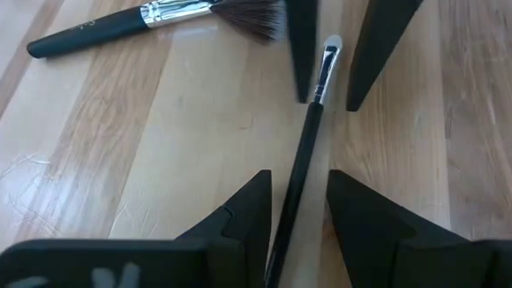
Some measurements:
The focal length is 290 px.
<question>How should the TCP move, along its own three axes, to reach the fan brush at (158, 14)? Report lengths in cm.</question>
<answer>6.2 cm to the left, 5.9 cm up, 4.1 cm forward</answer>
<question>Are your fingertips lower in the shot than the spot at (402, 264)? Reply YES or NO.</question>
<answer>NO</answer>
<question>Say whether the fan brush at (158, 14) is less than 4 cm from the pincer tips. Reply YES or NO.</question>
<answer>NO</answer>
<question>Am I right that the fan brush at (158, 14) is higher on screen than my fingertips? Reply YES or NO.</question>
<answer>YES</answer>
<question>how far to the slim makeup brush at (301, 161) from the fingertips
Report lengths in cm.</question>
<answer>1.5 cm</answer>
